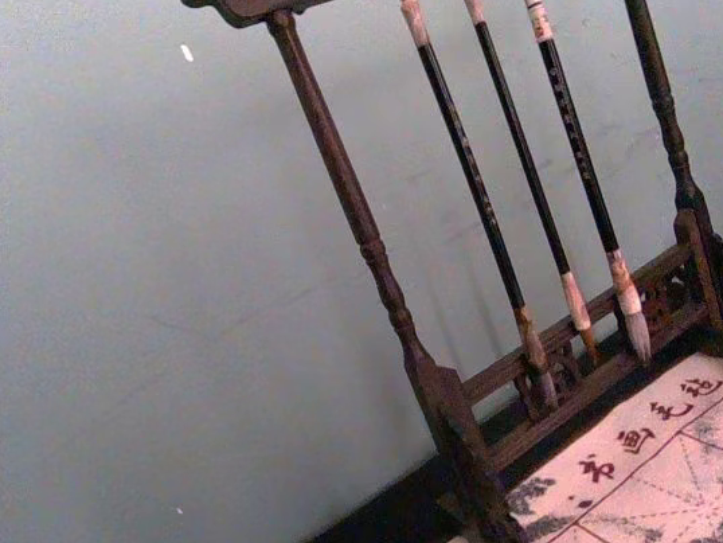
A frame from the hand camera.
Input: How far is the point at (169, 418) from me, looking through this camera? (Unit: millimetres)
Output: The depth is 362 mm.
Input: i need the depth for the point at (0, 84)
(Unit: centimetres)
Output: It's about 29.6 cm away.
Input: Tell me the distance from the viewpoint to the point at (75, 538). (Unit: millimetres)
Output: It's about 354 mm away.
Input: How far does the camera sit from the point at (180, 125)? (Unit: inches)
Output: 13.1 in from the camera.
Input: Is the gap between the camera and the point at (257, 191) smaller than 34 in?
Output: Yes.
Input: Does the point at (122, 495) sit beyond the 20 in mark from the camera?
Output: No.
